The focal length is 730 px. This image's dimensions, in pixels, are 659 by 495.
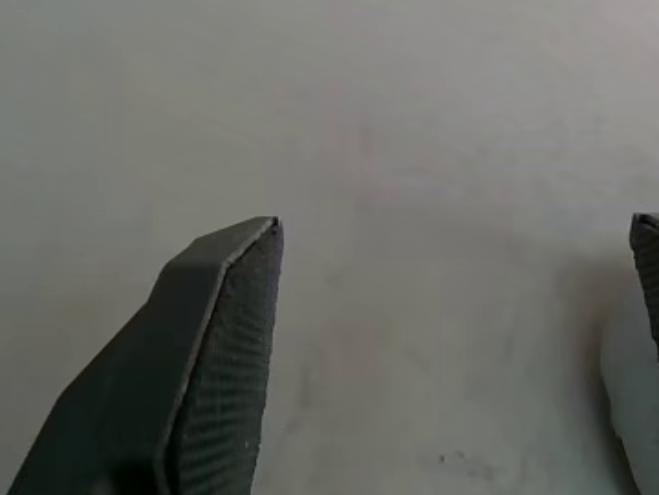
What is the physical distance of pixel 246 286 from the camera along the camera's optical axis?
3.32 inches

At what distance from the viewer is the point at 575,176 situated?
0.798ft

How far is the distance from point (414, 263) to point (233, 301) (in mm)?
120

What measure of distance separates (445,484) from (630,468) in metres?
0.052

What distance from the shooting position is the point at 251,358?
0.280 ft

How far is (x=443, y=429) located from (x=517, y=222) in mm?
76

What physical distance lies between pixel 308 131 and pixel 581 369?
3.93 inches

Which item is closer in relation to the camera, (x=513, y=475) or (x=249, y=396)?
(x=249, y=396)

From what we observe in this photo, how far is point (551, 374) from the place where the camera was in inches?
7.41

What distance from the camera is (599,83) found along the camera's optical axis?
0.930 ft

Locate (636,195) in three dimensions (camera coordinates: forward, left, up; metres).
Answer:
(0.249, -0.109, 0.018)

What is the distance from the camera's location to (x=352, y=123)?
218 mm

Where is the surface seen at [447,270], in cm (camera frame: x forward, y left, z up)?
(19.7, -3.3, -0.6)

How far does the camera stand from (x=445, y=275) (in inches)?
7.71

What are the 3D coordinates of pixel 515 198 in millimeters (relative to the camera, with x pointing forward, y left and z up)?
(224, -59, 15)

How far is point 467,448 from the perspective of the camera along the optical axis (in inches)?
6.64

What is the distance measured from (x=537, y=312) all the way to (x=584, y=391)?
24 millimetres

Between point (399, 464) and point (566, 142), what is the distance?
0.469 ft

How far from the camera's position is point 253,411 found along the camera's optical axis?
8.6 centimetres
